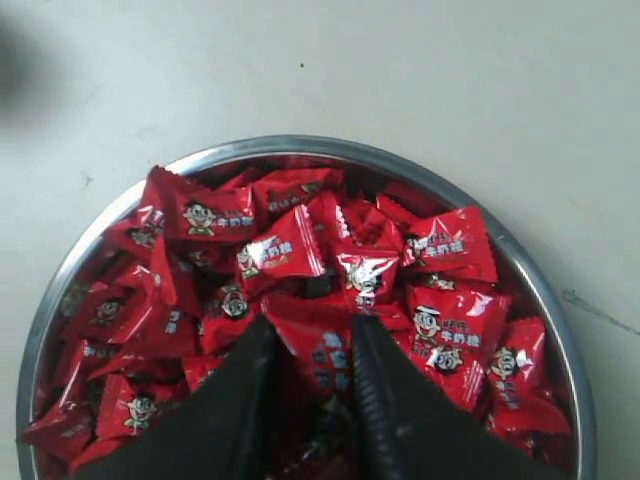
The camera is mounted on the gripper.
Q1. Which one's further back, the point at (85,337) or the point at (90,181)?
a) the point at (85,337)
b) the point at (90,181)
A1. b)

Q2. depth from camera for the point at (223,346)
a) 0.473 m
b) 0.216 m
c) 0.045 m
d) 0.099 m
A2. b)

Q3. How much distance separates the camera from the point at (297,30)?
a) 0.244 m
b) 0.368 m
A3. a)

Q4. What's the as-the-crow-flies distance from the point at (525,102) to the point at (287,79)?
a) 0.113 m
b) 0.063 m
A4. a)

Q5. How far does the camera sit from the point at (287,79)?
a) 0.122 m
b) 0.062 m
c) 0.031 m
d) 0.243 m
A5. d)

